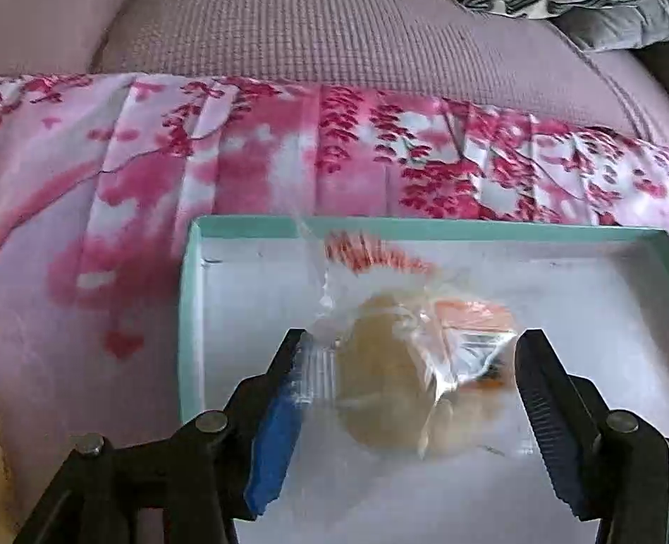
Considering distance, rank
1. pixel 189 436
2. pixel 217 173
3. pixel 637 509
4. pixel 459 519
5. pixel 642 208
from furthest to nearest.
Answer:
1. pixel 642 208
2. pixel 217 173
3. pixel 459 519
4. pixel 189 436
5. pixel 637 509

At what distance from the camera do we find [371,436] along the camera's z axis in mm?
115

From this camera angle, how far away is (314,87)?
27.6 centimetres

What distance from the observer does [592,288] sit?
229 millimetres

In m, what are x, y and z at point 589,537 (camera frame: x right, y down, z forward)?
(0.109, 0.128, 0.148)

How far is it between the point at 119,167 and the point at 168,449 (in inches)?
7.07

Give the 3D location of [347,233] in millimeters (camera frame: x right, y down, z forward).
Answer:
(6, -17, 190)

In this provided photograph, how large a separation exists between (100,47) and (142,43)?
0.225 ft

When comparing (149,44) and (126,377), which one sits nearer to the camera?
(126,377)

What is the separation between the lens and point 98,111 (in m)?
0.227

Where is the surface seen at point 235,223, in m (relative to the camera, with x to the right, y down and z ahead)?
(-0.041, -0.019, 0.174)

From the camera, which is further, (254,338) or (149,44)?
(149,44)

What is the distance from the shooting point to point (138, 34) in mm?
303

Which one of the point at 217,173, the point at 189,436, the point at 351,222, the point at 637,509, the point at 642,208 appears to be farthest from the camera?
the point at 642,208

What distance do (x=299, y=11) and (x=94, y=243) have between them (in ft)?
0.886

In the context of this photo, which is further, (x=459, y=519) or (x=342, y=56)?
(x=342, y=56)

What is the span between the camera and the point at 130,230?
19.1 centimetres

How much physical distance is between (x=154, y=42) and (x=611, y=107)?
47.5 centimetres

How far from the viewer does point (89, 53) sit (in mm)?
317

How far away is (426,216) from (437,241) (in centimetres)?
3.0

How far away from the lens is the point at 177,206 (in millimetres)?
203

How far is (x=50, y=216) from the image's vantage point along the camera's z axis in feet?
0.601

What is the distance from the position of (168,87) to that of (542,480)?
308mm
